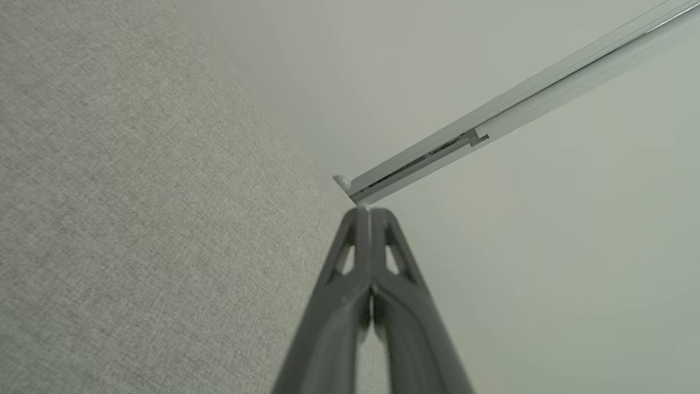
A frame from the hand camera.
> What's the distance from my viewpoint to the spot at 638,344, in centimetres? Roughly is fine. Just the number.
95
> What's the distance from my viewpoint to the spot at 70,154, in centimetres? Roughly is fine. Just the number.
20
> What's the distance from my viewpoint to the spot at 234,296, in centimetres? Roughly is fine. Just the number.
24
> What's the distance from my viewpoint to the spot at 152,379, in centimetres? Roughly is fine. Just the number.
18
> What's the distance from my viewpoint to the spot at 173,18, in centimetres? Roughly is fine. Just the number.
35
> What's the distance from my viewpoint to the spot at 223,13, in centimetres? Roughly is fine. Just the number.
64
